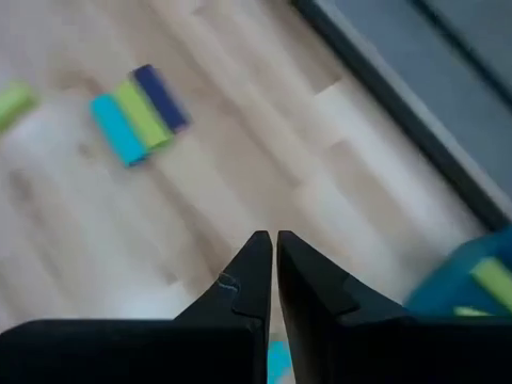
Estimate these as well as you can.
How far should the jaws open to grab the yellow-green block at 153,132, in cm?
roughly 2.7 cm

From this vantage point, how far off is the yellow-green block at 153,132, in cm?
roughly 33.3 cm

